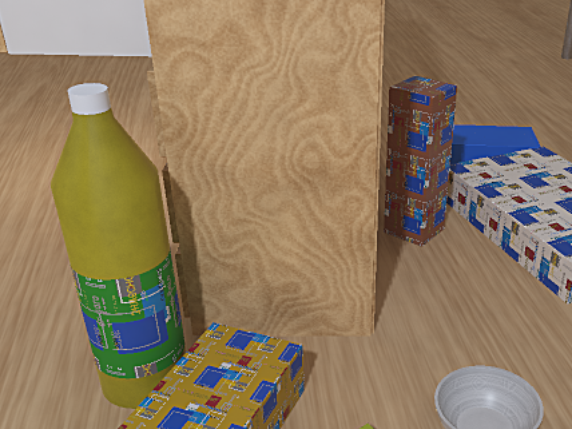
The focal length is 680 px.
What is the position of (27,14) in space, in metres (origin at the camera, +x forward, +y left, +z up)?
(0.644, 0.225, 0.176)

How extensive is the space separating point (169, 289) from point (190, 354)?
0.07 metres

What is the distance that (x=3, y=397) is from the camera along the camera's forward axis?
0.72m

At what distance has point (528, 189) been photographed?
94.5cm

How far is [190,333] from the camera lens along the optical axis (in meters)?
0.79

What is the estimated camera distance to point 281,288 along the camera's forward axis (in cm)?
74.3

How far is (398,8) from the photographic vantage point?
2.21 metres

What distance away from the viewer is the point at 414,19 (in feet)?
6.82

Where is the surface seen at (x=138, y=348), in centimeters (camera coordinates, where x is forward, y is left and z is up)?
(65.3, 13.6, -12.6)

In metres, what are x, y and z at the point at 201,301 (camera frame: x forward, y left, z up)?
(0.761, 0.091, -0.096)

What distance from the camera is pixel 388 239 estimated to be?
0.95 meters

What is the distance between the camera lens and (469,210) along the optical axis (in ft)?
3.20

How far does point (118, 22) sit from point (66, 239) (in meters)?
0.20

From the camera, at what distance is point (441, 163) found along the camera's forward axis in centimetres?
89.7

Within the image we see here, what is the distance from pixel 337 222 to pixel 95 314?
9.69 inches
